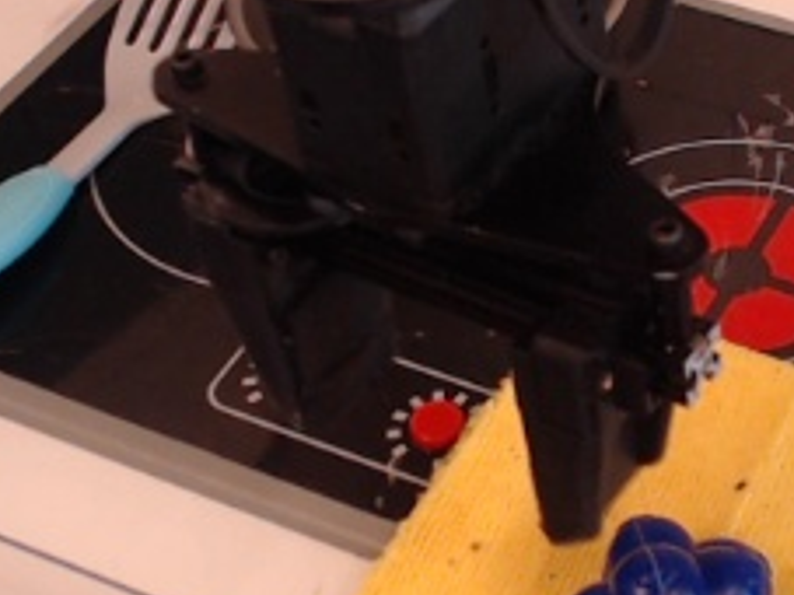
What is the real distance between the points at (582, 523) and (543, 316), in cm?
3.9
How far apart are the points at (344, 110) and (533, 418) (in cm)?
5.6
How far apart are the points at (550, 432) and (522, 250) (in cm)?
3.3
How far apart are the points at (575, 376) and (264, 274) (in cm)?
6.5
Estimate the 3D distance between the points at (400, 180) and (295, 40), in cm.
2.5
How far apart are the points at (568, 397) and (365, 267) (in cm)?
4.8
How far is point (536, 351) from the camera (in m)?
0.317
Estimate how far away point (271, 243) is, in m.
0.346
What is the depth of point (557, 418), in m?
0.325
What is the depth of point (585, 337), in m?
0.315
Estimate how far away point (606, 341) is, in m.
0.314
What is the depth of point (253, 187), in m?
0.346
